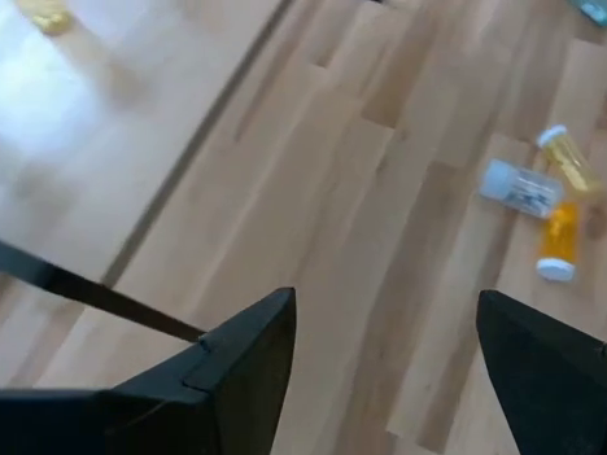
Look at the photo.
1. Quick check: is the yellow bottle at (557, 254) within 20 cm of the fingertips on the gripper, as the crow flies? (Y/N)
N
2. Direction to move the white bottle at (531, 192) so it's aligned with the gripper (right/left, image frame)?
left
